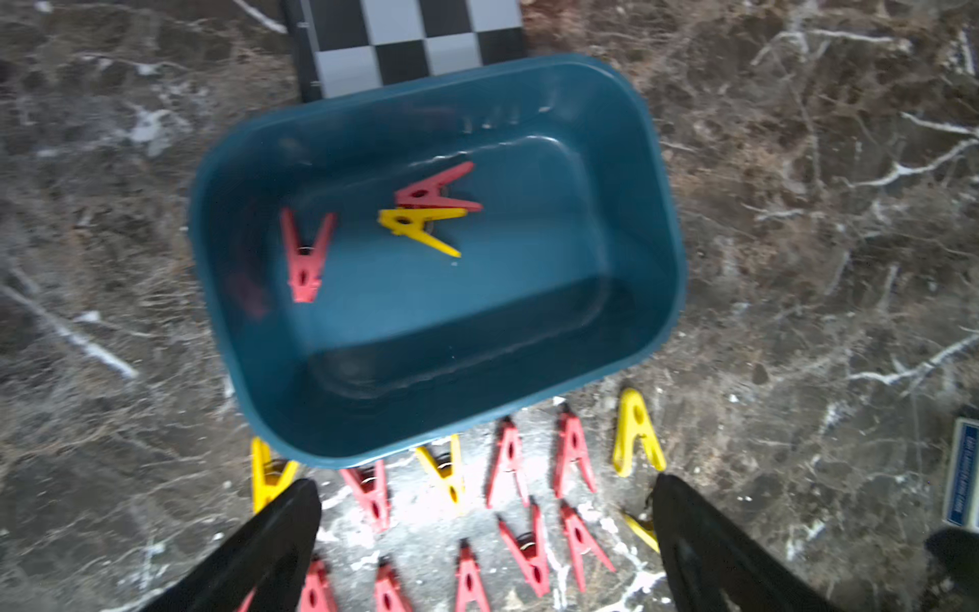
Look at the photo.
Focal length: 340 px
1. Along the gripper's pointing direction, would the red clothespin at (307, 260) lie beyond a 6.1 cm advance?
Yes
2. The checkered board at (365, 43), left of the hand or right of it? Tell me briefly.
Left, as far as I can tell.
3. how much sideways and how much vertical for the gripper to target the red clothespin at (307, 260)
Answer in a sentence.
The move is 10.7 cm to the left and 1.1 cm up.
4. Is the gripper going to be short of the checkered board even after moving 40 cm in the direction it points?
No
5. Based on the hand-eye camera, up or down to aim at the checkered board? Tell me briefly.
In the picture, up.
